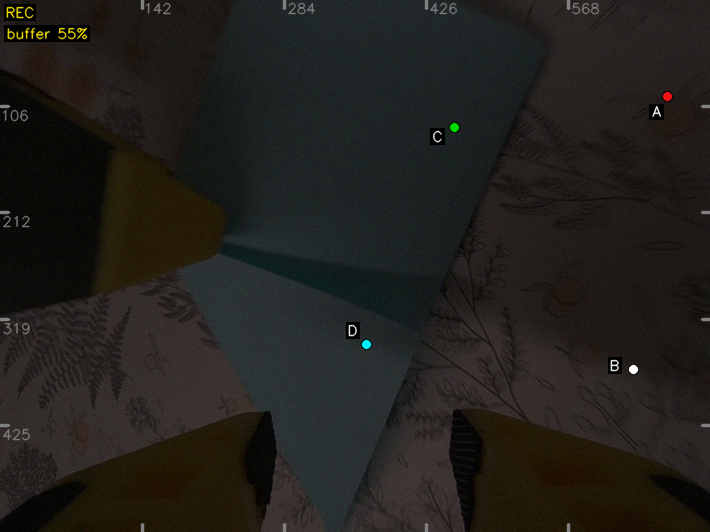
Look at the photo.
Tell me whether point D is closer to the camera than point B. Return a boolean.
false
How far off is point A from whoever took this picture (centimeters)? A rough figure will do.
around 13 cm
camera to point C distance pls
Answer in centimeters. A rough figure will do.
around 15 cm
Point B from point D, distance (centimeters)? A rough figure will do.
around 9 cm
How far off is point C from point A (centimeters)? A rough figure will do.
around 6 cm
